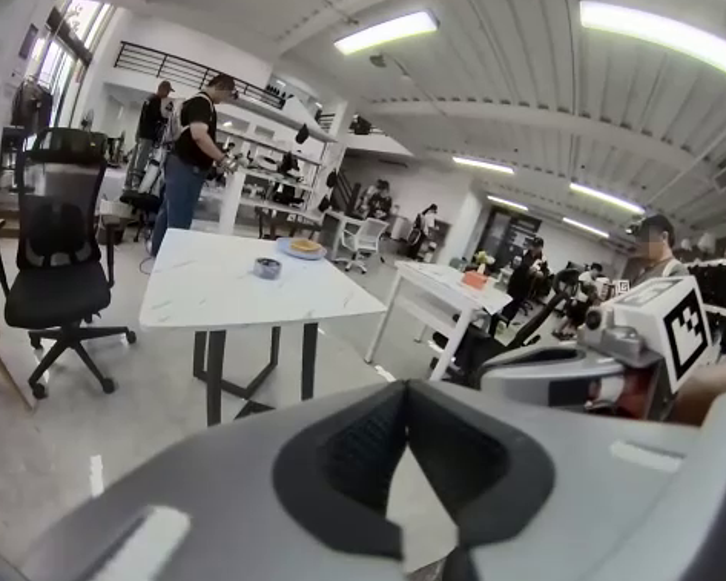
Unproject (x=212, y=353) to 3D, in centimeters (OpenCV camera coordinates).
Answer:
(-46.2, 19.6, 65.6)

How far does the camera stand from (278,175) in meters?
2.843

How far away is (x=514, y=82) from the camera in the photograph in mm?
1532

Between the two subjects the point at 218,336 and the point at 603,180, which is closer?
the point at 218,336

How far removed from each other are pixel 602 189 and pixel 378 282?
14.045 ft

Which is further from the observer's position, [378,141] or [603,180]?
[378,141]

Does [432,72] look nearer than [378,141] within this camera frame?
Yes

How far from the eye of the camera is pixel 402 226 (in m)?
5.434

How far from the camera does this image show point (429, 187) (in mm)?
5005

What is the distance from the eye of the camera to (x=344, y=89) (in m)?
3.081

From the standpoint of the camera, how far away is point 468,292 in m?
1.274

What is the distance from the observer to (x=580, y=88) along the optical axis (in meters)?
1.080

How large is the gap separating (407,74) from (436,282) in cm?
249.4

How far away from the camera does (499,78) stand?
160.6 centimetres

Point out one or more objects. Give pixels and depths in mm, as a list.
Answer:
- small dark drum (267,270): 735 mm

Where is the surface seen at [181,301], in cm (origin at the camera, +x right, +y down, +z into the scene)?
(-42.8, 3.2, 48.8)

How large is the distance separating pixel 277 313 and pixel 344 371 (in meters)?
1.091

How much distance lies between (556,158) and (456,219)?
2422mm
